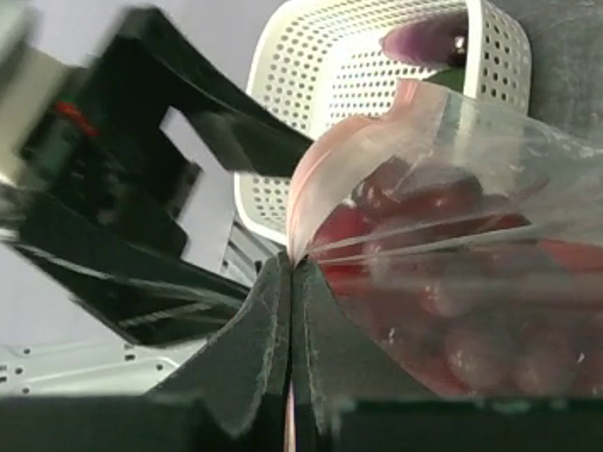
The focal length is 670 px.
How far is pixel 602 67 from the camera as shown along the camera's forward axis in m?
0.447

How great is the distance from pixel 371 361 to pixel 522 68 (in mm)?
432

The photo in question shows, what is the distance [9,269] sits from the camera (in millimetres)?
789

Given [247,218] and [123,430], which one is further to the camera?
[247,218]

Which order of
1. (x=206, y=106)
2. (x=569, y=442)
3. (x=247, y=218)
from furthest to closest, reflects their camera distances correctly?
(x=247, y=218)
(x=206, y=106)
(x=569, y=442)

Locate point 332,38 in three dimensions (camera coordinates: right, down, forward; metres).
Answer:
(0.033, -0.204, 0.709)

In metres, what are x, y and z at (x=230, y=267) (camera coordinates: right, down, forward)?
(-0.098, 0.056, 0.924)

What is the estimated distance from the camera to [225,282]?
0.273 m

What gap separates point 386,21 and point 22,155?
455 millimetres

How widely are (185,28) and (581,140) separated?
51.6 cm

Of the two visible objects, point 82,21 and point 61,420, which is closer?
point 61,420

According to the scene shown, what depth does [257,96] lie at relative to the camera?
0.727 meters

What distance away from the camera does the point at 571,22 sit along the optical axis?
0.472 meters

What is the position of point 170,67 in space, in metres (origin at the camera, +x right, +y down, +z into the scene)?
(-0.058, -0.070, 0.289)

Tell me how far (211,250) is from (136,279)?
682 millimetres

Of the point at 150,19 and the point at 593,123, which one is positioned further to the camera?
the point at 593,123

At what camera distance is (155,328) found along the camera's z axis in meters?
0.297

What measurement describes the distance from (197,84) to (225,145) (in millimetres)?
39

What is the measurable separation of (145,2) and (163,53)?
53.4 centimetres

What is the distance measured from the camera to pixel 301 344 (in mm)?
99

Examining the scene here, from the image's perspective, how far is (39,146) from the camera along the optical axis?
247 millimetres

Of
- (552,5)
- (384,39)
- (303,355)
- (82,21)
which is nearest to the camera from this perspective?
(303,355)

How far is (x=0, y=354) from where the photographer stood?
56.1 centimetres
